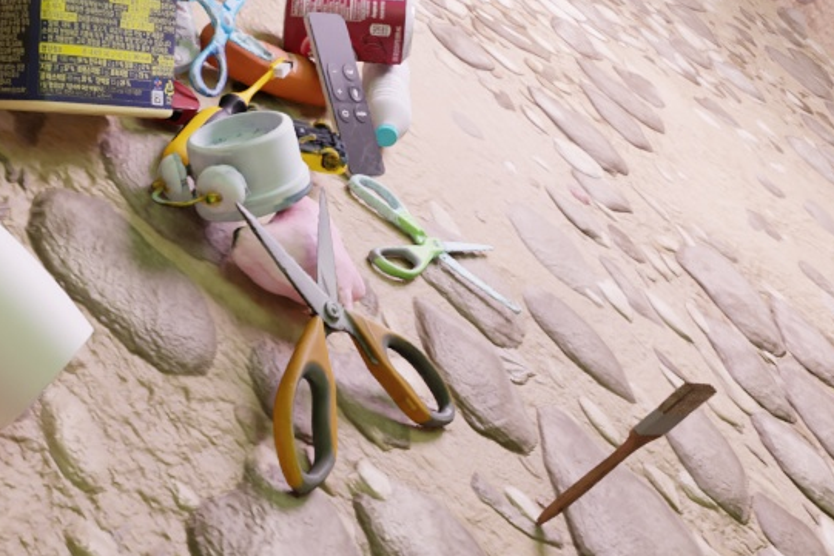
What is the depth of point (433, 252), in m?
1.117
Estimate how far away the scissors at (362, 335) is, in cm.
89.5
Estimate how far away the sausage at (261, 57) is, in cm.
117.9
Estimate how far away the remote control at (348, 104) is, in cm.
118.0
